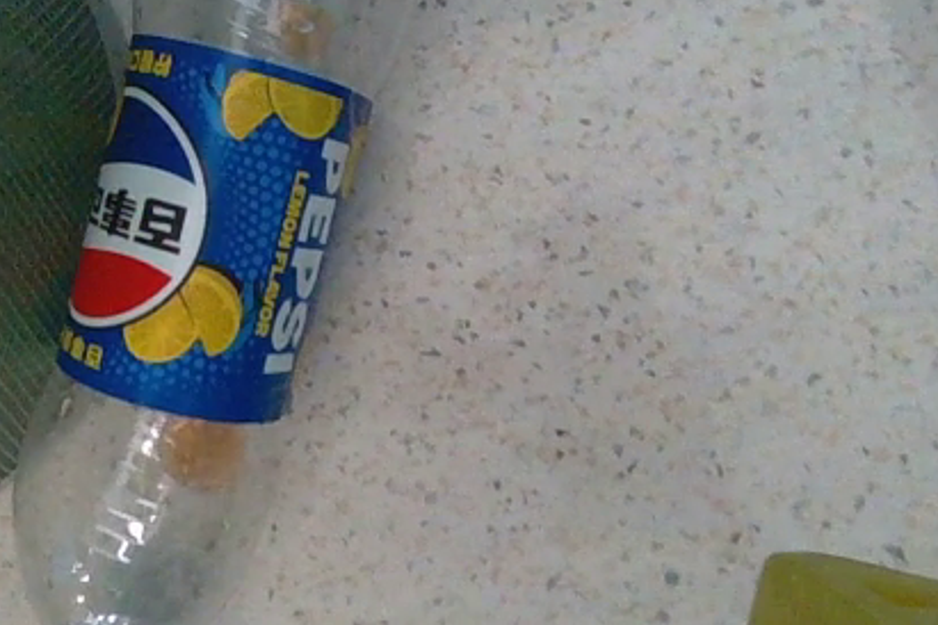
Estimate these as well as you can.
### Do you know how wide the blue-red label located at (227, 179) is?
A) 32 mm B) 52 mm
B

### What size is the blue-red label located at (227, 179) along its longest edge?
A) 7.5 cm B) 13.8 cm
A

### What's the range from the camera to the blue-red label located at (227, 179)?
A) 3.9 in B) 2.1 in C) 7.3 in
C

